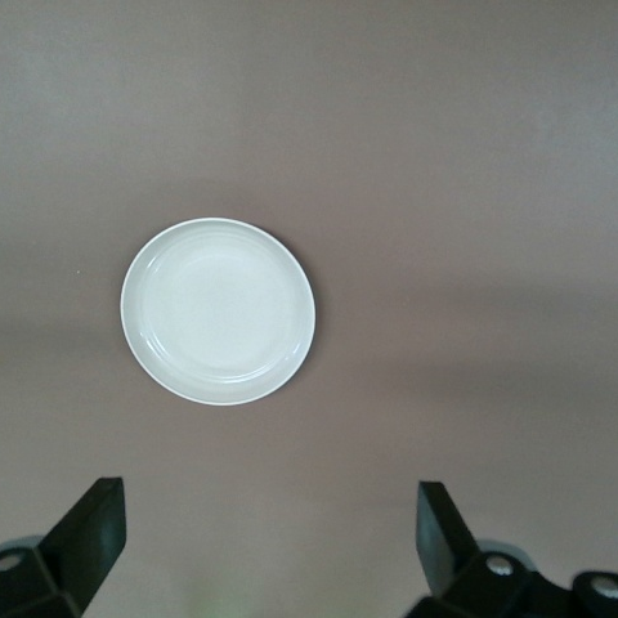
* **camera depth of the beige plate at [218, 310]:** 52.7 cm
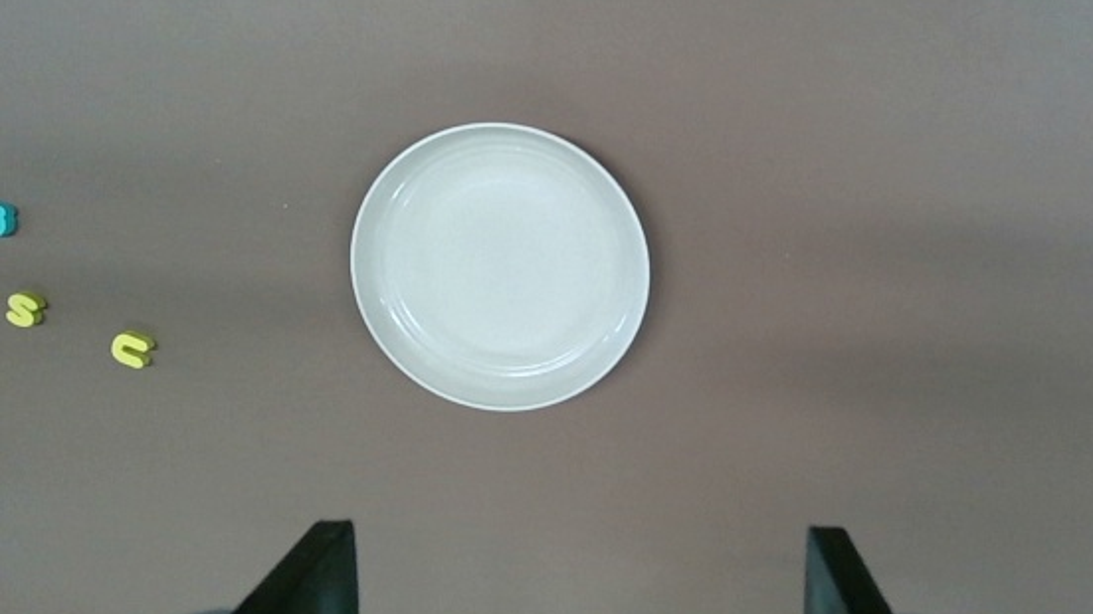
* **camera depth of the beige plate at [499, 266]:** 52.8 cm
